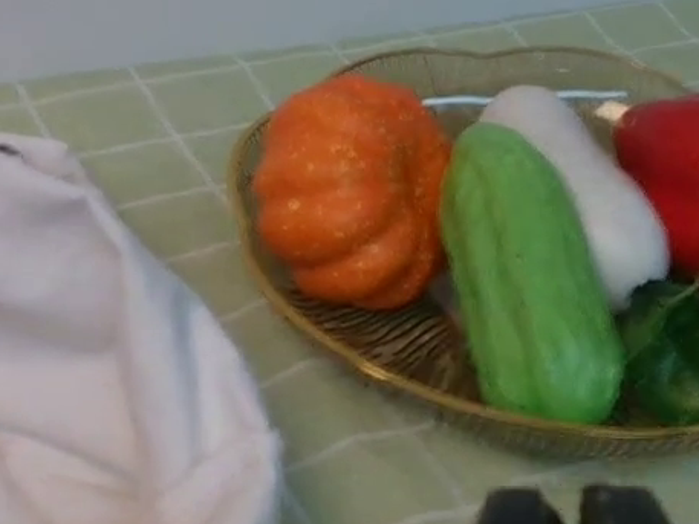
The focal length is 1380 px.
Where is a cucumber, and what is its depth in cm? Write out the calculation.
Location: (545, 346)
Opposite edges: (457, 296), (592, 256)
Span in the image = sqrt((592 - 457)**2 + (296 - 256)**2) = 141 px
Real span ~ 4.6 cm
Depth = focal length * real span / span in the image = 1380 * 4.6 / 141 = 45.0 cm
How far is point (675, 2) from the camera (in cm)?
78.0
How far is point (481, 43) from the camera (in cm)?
69.8
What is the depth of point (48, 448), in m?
0.404
